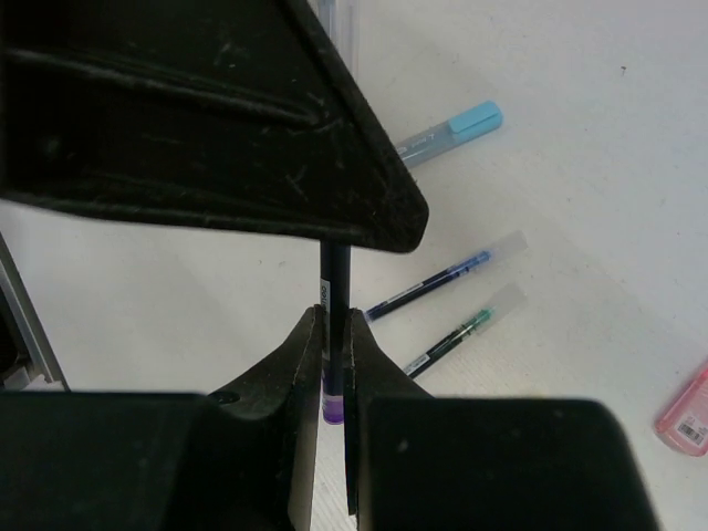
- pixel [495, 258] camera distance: 13 inches
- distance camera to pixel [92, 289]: 15 inches
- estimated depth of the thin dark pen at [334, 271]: 5 inches
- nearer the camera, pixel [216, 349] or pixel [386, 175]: Pixel [386, 175]
